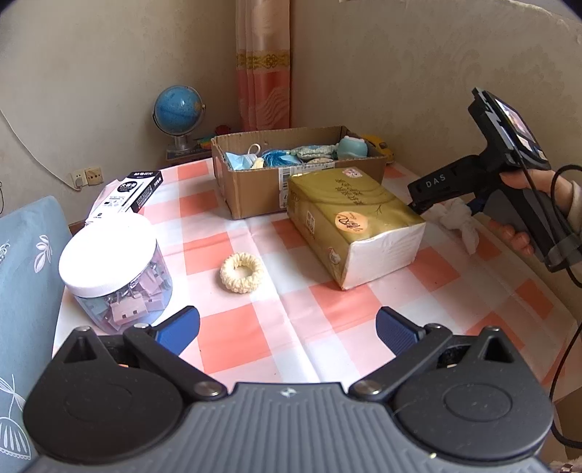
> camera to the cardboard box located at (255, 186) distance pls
roughly 31.1 centimeters
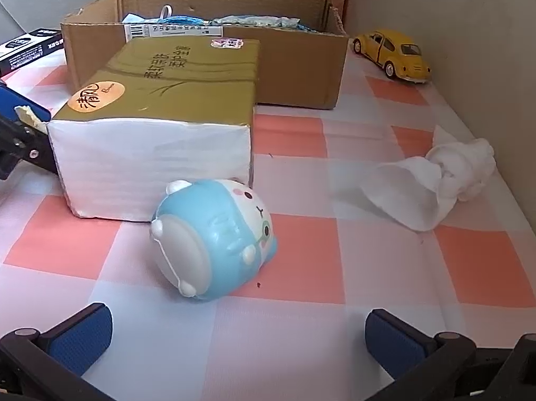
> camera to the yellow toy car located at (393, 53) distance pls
roughly 36.3 centimeters
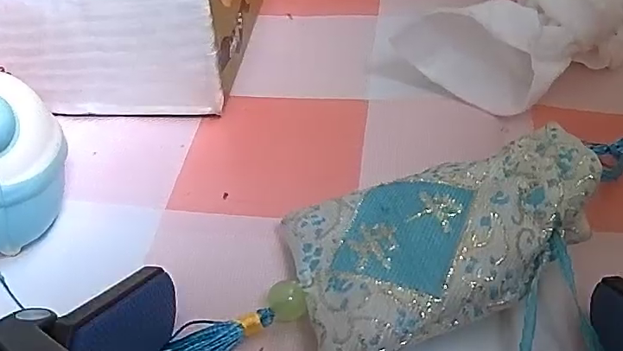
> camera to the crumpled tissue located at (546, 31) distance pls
roughly 20.9 centimeters
